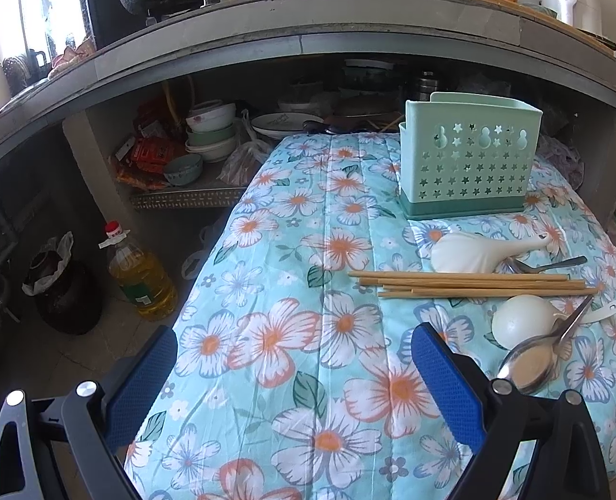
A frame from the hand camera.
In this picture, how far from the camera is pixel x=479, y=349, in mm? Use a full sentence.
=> Pixel x=479, y=349 sits 199 mm from the camera.
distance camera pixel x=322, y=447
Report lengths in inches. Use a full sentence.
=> Pixel x=322, y=447 is at a depth of 6.2 in.
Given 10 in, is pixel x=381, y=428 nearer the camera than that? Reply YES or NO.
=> YES
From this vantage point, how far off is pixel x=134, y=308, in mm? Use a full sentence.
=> Pixel x=134, y=308 has a depth from the camera of 887 mm.
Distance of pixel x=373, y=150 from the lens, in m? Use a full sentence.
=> Seen from the camera, pixel x=373, y=150 lies at a depth of 0.469 m.
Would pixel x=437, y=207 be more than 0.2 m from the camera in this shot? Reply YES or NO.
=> YES
